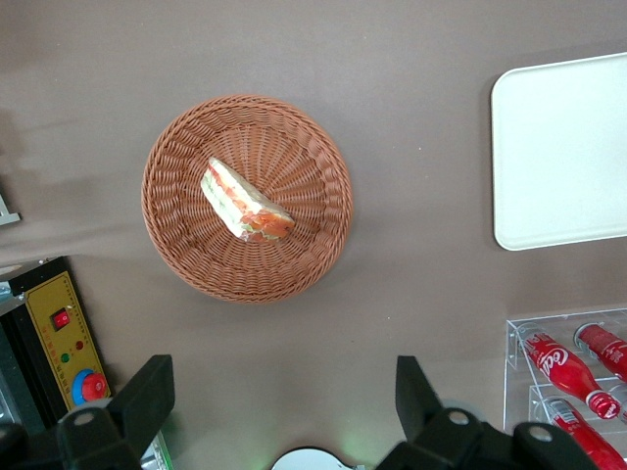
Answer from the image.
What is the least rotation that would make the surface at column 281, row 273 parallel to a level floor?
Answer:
49°
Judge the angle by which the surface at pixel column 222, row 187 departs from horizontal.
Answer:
48°
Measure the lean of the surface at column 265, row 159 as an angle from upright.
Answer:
87°
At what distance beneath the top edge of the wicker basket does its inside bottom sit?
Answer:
4.1 centimeters
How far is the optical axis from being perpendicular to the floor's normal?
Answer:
76°
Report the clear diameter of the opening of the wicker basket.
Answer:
27.2 centimeters
